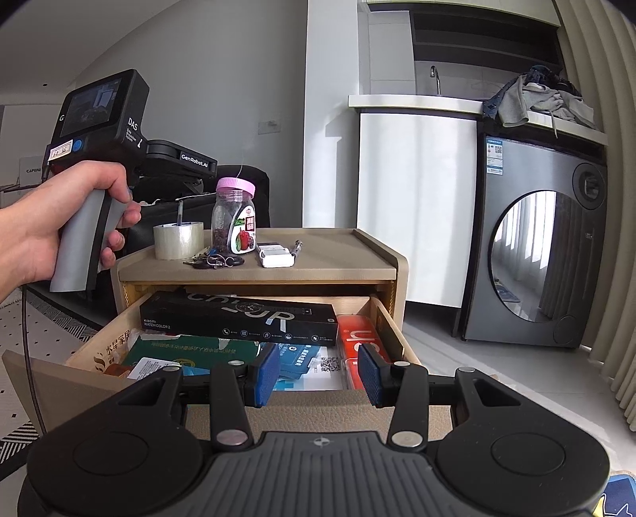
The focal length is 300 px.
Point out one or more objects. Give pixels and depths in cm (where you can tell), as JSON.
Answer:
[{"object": "washing machine", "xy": [536, 254], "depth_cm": 87.5}, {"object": "red box", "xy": [359, 338]}, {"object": "long black watch box", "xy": [238, 315], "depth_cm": 37.2}, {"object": "white box", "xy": [274, 255], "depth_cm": 39.0}, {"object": "small tan cabinet", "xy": [357, 271], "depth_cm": 39.3}, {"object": "green booklet", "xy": [179, 351], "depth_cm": 32.7}]

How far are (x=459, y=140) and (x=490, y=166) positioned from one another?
0.153 m

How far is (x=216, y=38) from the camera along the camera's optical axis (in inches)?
63.87

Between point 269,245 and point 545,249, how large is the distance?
0.999 metres

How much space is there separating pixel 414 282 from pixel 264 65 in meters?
1.727

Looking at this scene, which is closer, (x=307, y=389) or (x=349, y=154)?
(x=307, y=389)

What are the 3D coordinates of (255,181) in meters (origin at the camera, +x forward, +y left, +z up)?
(1.657, 0.370, 0.595)

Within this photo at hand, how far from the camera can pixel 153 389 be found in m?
0.075

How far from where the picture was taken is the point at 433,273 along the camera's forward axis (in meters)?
1.087

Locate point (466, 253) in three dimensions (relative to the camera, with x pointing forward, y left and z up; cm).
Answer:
(101.8, -56.1, 10.8)

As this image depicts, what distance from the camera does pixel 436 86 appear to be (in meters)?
1.256

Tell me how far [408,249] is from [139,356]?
99.6cm

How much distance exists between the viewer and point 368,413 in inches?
5.99

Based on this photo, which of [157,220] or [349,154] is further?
[349,154]

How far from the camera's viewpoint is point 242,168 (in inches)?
61.83

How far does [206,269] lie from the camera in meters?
0.379

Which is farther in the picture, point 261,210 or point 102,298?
point 261,210

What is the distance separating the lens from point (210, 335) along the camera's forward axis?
0.369 metres
